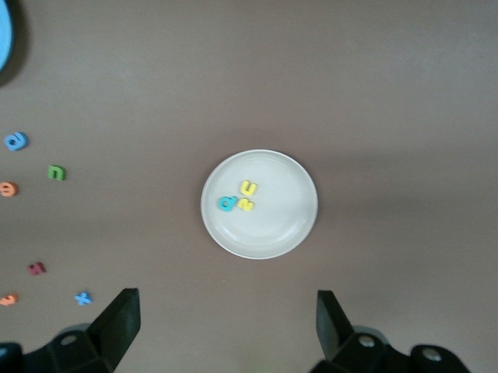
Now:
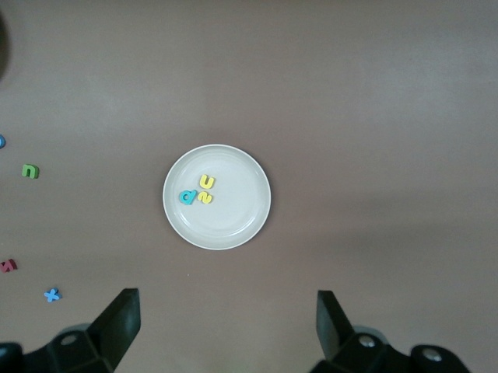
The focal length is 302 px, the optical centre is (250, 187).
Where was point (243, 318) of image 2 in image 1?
[279, 325]
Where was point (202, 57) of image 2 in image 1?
[248, 50]
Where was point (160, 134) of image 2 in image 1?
[199, 135]
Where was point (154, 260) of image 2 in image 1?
[189, 267]
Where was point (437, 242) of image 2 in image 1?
[485, 254]
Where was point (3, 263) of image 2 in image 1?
[31, 266]
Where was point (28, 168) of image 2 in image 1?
[54, 169]
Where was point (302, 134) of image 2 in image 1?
[353, 139]
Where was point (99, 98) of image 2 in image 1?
[132, 94]
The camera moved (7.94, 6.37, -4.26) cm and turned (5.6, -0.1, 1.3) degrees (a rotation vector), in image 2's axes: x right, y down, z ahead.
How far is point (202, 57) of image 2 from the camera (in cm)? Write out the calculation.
Same point in image 1: (248, 50)
Lens distortion: small
With the camera's turn undone = (248, 50) rotated by (-5.6, 0.1, -1.3) degrees = (246, 84)
Shift in x = 246 - 202 = 44 px
Pixels from centre = 246 - 250 = -4 px
Depth = (focal length * move right - pixels from centre * move ahead) / shift = (302 * 7.94 - (-4) * (-4.26)) / 44 = (2397.88 - 17.04) / 44 = 2380.84 / 44 = 54.1 cm
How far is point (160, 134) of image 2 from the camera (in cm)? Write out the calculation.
Same point in image 1: (199, 135)
Lens distortion: small
With the camera's turn undone = (199, 135) rotated by (-5.6, 0.1, -1.3) degrees = (199, 166)
Shift in x = 199 - 160 = 39 px
Pixels from centre = 199 - 250 = -51 px
Depth = (focal length * move right - pixels from centre * move ahead) / shift = (302 * 7.94 - (-51) * (-4.26)) / 39 = (2397.88 - 217.26) / 39 = 2180.62 / 39 = 55.9 cm
